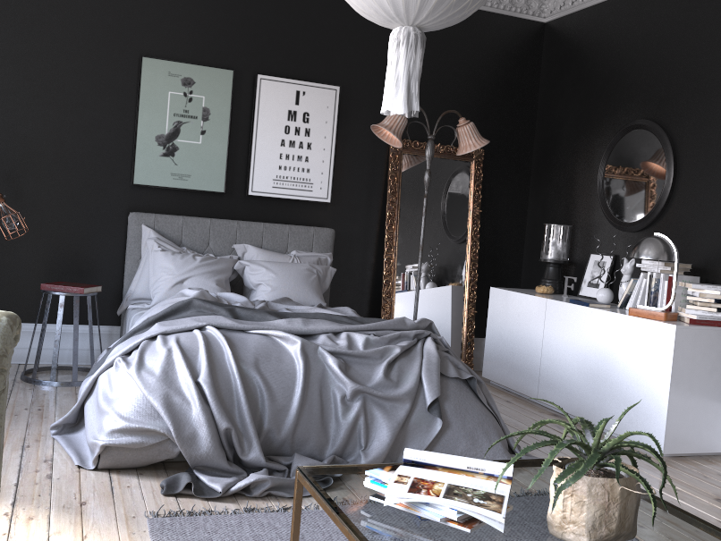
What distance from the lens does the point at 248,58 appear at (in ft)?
22.6

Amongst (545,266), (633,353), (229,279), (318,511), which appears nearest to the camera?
(318,511)

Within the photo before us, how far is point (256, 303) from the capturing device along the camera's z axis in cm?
573

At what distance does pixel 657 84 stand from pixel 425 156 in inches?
85.6

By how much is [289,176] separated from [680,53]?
3365mm

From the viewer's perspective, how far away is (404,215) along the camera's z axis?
24.4ft

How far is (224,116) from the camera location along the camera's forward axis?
22.4ft

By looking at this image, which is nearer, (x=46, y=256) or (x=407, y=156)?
(x=46, y=256)

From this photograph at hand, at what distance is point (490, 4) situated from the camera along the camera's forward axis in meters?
7.62

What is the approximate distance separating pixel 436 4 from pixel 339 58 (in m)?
4.00

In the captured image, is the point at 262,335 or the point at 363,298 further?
the point at 363,298

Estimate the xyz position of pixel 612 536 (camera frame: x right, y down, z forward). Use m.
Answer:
(0.65, 0.69, 2.05)

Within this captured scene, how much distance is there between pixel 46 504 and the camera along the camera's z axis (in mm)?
3541

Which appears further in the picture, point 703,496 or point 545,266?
point 545,266

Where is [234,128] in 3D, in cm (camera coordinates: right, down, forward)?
(-110, -124, 691)

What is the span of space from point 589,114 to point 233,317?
4.03m

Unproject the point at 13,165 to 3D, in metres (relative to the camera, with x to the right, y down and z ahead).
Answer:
(-2.76, -0.83, 6.34)

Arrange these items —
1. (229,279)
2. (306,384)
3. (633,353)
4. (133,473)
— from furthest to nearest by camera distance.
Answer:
(229,279) > (633,353) > (306,384) > (133,473)

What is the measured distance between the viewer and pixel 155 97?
6.62m

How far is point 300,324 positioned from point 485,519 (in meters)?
2.93

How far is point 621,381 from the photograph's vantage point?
554 cm

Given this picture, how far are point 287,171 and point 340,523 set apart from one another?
5.19m

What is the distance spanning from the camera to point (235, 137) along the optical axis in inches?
273
